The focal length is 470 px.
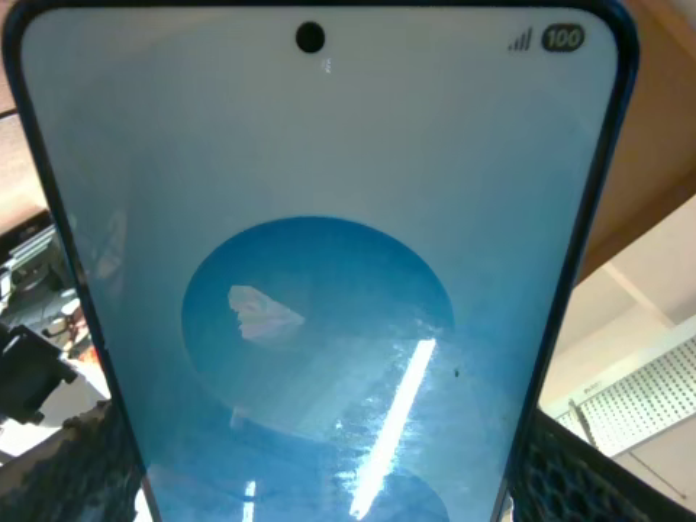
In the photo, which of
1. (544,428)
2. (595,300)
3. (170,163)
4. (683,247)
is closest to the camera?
(170,163)

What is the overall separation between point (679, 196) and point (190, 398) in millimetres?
930

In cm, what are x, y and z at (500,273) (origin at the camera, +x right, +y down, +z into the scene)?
(2.2, 0.2, 6.9)

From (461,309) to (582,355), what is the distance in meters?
2.73

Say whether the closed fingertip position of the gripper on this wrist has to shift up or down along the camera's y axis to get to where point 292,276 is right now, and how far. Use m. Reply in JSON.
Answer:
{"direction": "up", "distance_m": 0.032}

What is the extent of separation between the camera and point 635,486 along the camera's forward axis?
0.07m

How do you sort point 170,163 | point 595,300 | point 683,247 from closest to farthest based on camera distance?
1. point 170,163
2. point 683,247
3. point 595,300

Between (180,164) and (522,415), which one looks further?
(522,415)

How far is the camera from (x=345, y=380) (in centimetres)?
7.9

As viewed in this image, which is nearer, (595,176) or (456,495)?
(595,176)

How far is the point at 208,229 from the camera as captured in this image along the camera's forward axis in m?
0.07

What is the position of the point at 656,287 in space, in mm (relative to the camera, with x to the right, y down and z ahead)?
(1402, 123, 2159)

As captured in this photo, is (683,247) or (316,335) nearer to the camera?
(316,335)

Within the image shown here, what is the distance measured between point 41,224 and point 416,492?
66.3 cm

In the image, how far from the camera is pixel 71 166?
62 mm

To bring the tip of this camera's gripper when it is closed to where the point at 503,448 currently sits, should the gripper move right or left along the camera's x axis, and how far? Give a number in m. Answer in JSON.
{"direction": "right", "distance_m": 0.032}

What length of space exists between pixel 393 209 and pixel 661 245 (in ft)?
7.98

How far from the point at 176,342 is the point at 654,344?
8.793ft

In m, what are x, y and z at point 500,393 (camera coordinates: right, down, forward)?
(0.026, 0.023, 0.080)

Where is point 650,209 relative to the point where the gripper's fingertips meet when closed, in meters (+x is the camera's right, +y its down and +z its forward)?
(0.518, -0.122, 0.713)

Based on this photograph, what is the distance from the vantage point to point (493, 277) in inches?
2.74

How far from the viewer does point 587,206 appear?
0.06 meters

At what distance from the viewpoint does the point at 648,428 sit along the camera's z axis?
214.3 centimetres

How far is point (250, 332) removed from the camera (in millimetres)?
75

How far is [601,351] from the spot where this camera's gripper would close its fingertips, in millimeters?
2712

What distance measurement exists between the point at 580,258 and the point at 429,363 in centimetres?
2.8

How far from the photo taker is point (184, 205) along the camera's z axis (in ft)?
0.21
